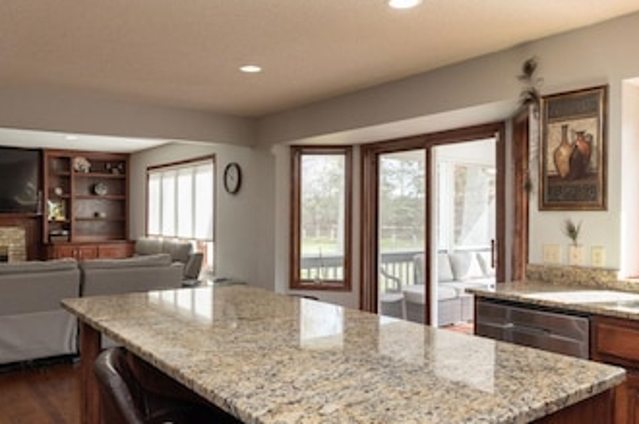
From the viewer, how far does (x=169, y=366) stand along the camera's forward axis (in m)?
1.52

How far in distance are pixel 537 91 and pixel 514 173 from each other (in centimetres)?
92

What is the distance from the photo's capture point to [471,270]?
5.49m

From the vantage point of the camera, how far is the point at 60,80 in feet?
15.0

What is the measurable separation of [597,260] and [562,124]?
82cm

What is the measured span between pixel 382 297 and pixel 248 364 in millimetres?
4417

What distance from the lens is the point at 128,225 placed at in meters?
9.98

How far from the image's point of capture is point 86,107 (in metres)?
5.29

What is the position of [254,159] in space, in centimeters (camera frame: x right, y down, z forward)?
(-74, -59, 651)

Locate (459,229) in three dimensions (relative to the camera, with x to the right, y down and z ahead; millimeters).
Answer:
(1294, 161, 5338)

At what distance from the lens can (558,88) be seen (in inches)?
136

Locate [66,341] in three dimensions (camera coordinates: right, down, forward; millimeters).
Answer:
(-2122, 1088, 4794)

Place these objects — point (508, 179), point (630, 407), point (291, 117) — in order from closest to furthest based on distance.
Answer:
point (630, 407) → point (508, 179) → point (291, 117)

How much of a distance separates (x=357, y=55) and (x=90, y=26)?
1673mm

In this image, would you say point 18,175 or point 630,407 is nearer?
point 630,407

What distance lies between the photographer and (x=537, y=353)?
5.56 feet

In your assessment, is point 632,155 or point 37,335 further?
point 37,335

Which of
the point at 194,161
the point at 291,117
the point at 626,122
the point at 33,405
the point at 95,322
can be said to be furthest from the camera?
the point at 194,161

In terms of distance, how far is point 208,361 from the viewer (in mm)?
1548

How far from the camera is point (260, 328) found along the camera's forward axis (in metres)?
2.01

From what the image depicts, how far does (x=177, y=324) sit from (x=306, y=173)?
4260 millimetres

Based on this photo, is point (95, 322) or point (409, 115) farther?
point (409, 115)

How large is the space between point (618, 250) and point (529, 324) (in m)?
0.72
